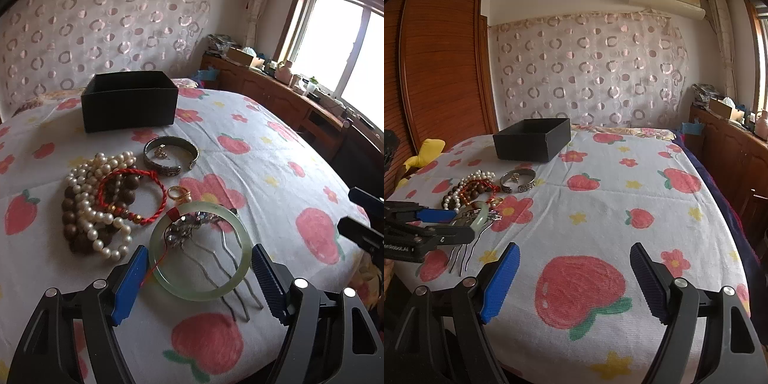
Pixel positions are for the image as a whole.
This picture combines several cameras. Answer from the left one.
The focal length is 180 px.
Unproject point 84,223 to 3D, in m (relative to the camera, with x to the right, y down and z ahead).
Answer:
(-0.077, 0.022, 0.112)

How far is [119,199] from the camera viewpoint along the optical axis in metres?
0.142

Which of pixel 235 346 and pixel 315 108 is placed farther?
pixel 315 108

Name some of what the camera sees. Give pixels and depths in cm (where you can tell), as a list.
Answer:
- strawberry-print cloth (259,183): 20.2 cm
- red braided bracelet (132,198)
- small gold ring (177,193)
- metal hair comb (179,230): 13.4 cm
- open black box (130,100): 19.8 cm
- silver cuff (170,157): 20.2 cm

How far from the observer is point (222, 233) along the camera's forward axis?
0.148m

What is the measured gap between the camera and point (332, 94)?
1125 mm

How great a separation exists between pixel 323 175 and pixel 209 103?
26.6cm

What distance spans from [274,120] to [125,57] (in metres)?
1.912

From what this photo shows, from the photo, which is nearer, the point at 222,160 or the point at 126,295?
the point at 126,295

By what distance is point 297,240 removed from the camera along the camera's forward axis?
0.512 feet

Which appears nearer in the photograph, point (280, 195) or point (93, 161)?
point (93, 161)

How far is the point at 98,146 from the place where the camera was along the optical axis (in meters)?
0.196

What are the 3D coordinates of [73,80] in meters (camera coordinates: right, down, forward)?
(-1.262, -1.190, 1.340)

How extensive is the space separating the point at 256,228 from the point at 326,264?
92 mm

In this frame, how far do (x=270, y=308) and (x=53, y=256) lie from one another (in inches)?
5.98

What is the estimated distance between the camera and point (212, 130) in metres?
0.264

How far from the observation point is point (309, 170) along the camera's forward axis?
0.835 feet

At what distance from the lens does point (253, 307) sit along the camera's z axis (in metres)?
0.108
